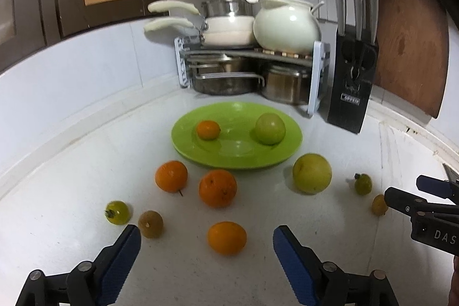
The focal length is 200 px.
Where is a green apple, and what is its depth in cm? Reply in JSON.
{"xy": [269, 128], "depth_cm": 27.0}
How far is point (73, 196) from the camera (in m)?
0.252
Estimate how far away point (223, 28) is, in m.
0.377
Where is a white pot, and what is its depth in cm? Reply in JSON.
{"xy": [286, 28], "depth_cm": 27.3}
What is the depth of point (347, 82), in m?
0.275
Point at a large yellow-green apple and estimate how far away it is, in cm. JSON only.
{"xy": [312, 173], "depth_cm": 19.2}
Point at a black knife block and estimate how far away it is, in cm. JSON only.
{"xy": [353, 77], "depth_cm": 26.0}
